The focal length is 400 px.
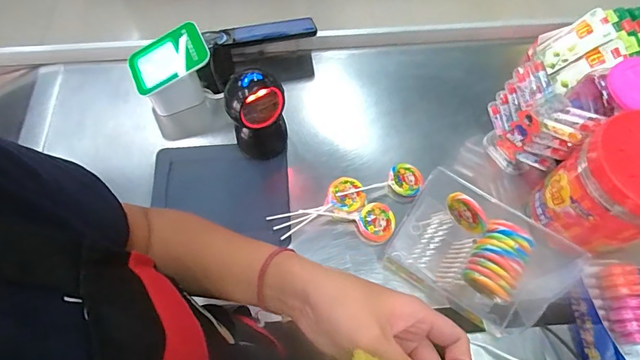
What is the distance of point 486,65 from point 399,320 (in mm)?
723

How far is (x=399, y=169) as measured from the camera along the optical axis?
0.69 m

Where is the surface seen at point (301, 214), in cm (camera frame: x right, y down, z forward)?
(-3.1, 5.7, 66.2)

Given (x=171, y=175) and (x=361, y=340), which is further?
(x=171, y=175)

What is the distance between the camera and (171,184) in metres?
0.68

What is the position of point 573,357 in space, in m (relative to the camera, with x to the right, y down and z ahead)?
(0.354, 0.248, 0.562)

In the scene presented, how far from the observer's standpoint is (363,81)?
2.658 feet

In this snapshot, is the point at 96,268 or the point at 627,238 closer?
the point at 96,268

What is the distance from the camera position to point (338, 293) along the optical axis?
10.98 inches

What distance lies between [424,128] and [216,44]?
412mm

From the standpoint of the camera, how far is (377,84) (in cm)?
80.9

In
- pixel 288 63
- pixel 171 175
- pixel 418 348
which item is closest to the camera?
pixel 418 348

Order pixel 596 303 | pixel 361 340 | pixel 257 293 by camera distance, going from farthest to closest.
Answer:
1. pixel 596 303
2. pixel 257 293
3. pixel 361 340

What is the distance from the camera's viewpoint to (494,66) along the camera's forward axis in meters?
0.85

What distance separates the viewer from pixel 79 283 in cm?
22.3

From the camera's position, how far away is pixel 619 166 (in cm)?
50.7

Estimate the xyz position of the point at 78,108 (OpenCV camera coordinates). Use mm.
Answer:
(-470, -139, 783)

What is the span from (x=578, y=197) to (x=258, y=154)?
49.3 centimetres

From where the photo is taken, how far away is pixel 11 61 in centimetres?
78.4

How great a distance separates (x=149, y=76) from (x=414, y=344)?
2.030ft

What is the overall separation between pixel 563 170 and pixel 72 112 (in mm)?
867

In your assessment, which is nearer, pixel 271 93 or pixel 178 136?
pixel 271 93

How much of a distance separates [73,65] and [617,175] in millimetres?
938
